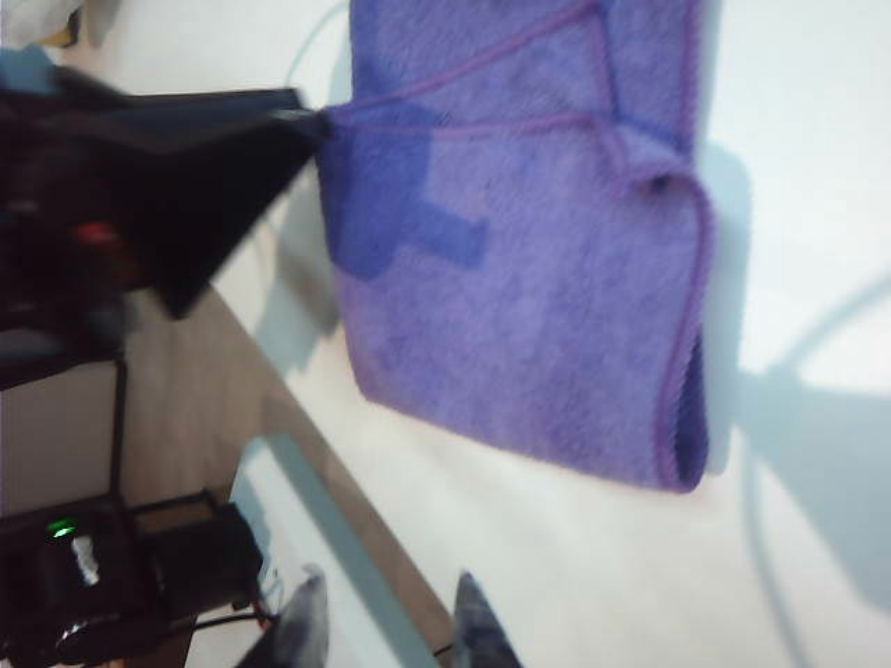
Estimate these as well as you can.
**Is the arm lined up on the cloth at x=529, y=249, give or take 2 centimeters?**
Nope.

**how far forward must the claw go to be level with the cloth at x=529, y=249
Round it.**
Around 13 centimeters forward.

